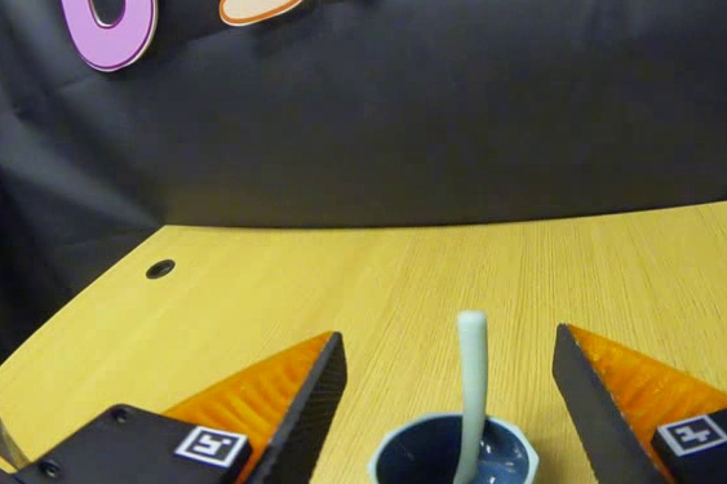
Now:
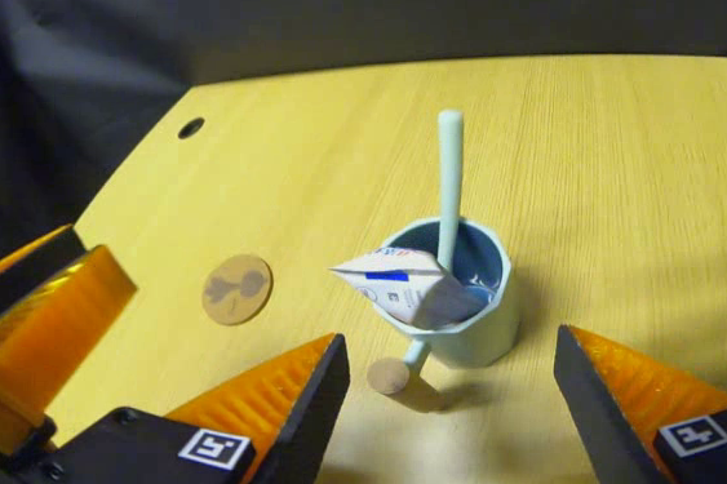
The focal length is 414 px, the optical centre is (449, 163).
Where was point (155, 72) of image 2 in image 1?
[127, 200]
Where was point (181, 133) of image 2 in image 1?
[149, 272]
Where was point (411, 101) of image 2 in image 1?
[397, 267]
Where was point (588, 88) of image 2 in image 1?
[588, 249]
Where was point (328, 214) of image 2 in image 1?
hidden
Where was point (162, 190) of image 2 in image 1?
[124, 329]
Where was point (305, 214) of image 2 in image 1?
hidden
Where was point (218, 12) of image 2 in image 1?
[197, 148]
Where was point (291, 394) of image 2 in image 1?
on the gripper
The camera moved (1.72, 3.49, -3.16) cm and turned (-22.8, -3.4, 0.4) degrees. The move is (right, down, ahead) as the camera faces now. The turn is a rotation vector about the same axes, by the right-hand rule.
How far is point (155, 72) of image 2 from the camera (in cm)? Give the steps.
Same point in image 1: (127, 200)
Lens distortion: too large to triangulate
Depth ≈ 55.3 cm
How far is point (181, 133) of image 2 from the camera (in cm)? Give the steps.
Same point in image 1: (149, 272)
Lens distortion: too large to triangulate
Depth ≈ 60.3 cm
